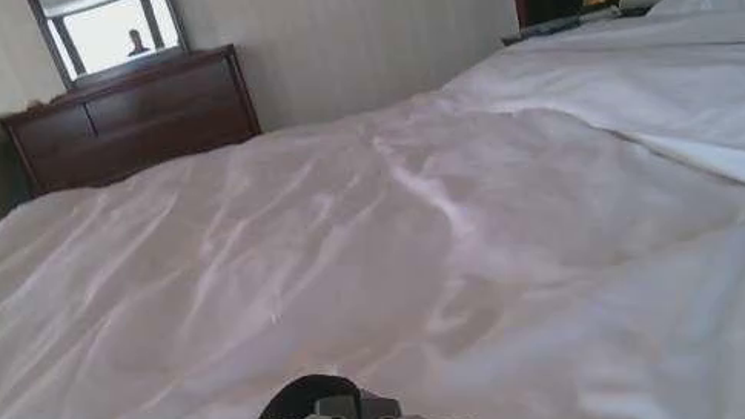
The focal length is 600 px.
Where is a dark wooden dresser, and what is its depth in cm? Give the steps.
Pixel: (186, 105)
Opposite edges: (22, 156), (245, 87)
Apparent size = √((245 - 22)² + (156 - 87)²) = 233 px
Physical size ≈ 110.6 cm
Distance from the camera = focal length × physical size / apparent size = 600 × 110.6 / 233 = 284.8 cm
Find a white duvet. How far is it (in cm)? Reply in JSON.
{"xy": [466, 249], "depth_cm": 53.9}
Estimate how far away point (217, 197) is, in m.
1.005
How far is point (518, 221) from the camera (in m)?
0.543
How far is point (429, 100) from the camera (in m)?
1.379
